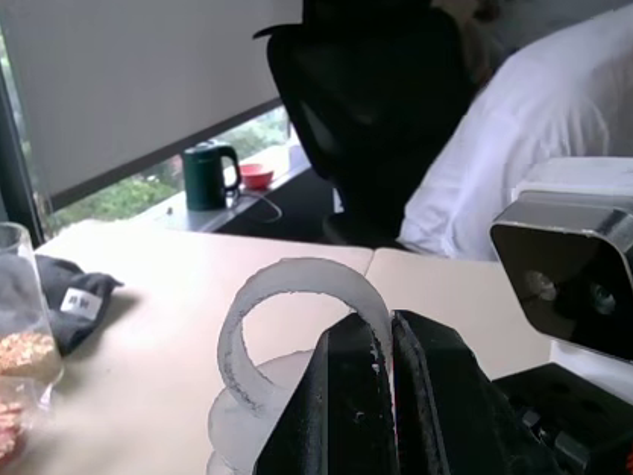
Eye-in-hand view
In camera coordinates, the spot at <606, 293> has a depth of 5.1 in.
Taking depth into account, the spot at <606, 293> and the spot at <46, 141> are 36.2 in apart.
For the spot at <132, 412> versus the spot at <606, 421>, closer to the camera is the spot at <606, 421>.
Behind the spot at <348, 276>, at a greater camera distance, sits the spot at <12, 150>, by 28.9 in.
